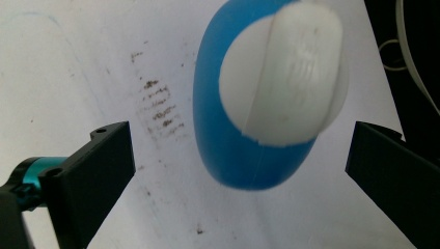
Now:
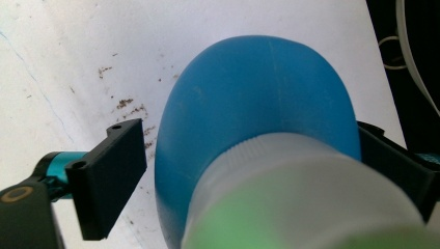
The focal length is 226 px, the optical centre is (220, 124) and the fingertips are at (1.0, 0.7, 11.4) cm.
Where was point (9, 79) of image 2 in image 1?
[58, 60]
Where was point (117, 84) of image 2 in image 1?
[146, 67]
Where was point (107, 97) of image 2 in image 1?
[136, 78]
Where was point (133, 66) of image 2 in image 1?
[160, 53]
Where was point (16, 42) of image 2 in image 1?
[67, 29]
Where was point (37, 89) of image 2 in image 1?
[80, 69]
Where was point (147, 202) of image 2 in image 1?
[164, 175]
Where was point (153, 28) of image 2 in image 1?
[179, 21]
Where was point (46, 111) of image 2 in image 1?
[84, 88]
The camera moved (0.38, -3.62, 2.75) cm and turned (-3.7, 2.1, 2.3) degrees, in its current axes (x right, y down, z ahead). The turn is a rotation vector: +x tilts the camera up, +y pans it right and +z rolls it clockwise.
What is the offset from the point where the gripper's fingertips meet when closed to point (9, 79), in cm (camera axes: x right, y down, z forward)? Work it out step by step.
Match in image 1: (58, 60)
Lens distortion: small
With the camera's turn undone = (58, 60) rotated by (3.7, -2.1, -2.3) degrees = (39, 49)
Parallax in x = 39 - 9 = 30 px
Pixels from centre = 39 - 220 = -181 px
Depth = (focal length * move right - pixels from centre * move ahead) / parallax = (226 * 0.38 - (-181) * 2.75) / 30 = (85.88 - (-497.75)) / 30 = 583.63 / 30 = 19.5 cm
Right of the camera ~ -18.3 cm
Down from the camera ~ -4.0 cm
From the fingertips = (right, down, depth) - fingertips = (-18.3, -4.0, 19.5) - (1.0, 0.7, 11.4) = (-19.3, -4.7, 8.1) cm
If I closed now, would that point be between the fingertips? no
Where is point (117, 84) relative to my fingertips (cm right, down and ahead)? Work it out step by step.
Match in image 1: (146, 67)
Lens distortion: small
With the camera's turn undone = (146, 67) rotated by (3.7, -2.1, -2.3) degrees = (133, 54)
Parallax in y = 54 - 84 = -30 px
Pixels from centre = 54 - 124 = -70 px
Depth = (focal length * move down - pixels from centre * move ahead) / parallax = (226 * (-3.62) - (-70) * 2.75) / (-30) = (-818.12 - (-192.5)) / (-30) = -625.62 / (-30) = 20.9 cm
Right of the camera = (x - centre x) * depth / focal length = (117 - 220) * 20.9 / 226 = -9.5 cm
Down from the camera = (y - centre y) * depth / focal length = (84 - 124) * 20.9 / 226 = -3.7 cm
From the fingertips = (right, down, depth) - fingertips = (-9.5, -3.7, 20.9) - (1.0, 0.7, 11.4) = (-10.5, -4.4, 9.5) cm
If I closed now, would that point be between the fingertips? no
